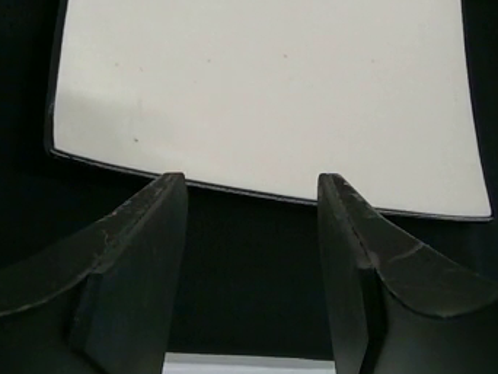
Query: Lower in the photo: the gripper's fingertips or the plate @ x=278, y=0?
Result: The gripper's fingertips are lower in the photo.
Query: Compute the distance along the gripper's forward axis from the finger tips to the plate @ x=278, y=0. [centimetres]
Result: 13.3 centimetres more.
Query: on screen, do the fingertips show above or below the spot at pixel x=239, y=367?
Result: The fingertips appear above the spot at pixel x=239, y=367 in the image.
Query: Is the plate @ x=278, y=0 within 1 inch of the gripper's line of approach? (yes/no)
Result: No.
